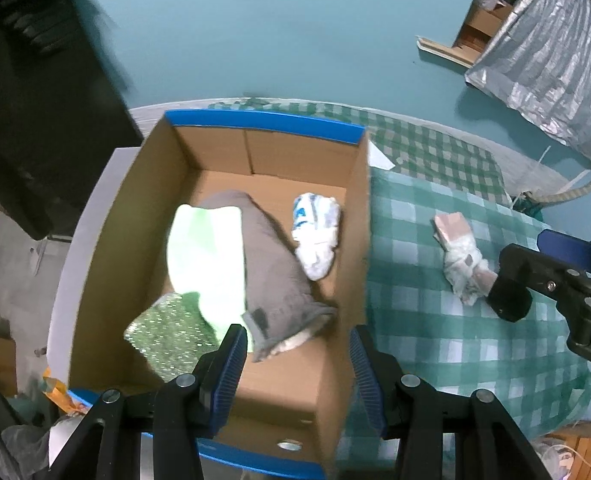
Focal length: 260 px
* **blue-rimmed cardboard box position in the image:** 273,120
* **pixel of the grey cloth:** 273,264
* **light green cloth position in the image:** 207,255
